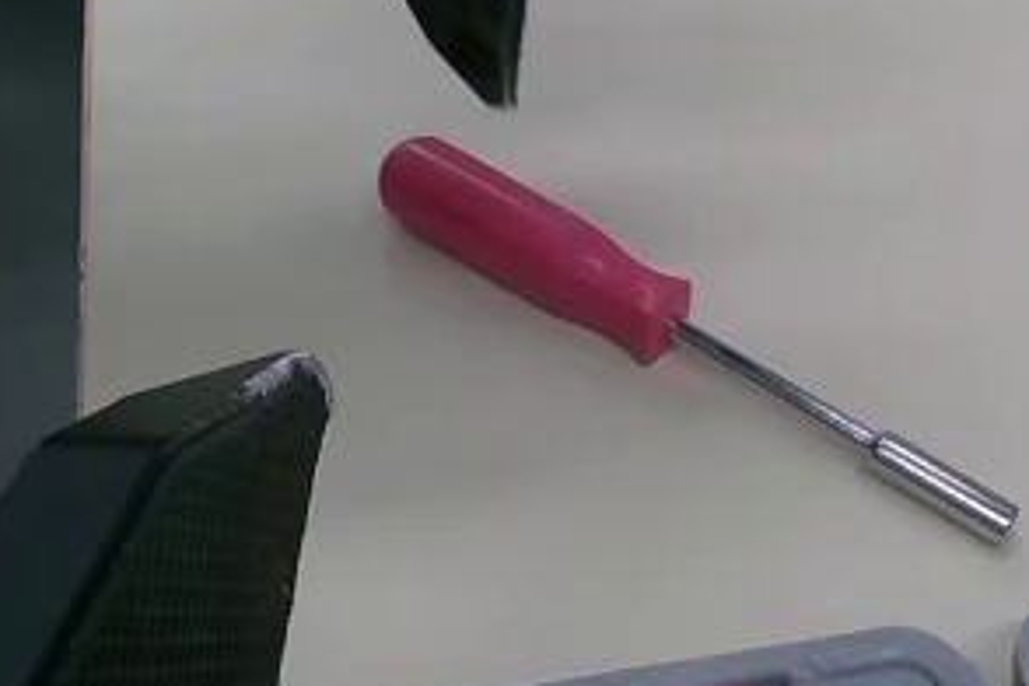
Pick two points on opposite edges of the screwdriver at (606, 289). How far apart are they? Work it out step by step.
Real span ≈ 17.1 cm
Edges: (386, 162), (1011, 523)
Span in pixels = √((1011 − 386)² + (523 − 162)²) = 722 px
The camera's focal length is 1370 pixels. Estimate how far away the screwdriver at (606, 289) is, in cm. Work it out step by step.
Distance from the camera = focal length × real span ÷ span in pixels = 1370 × 17.1 ÷ 722 = 32.4 cm
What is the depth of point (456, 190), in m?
0.33
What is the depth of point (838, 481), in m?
0.30
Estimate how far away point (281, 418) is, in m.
0.09
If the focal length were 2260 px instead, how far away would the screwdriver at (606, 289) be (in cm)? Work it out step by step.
Distance from the camera = focal length × real span ÷ span in pixels = 2260 × 17.1 ÷ 722 = 53.5 cm
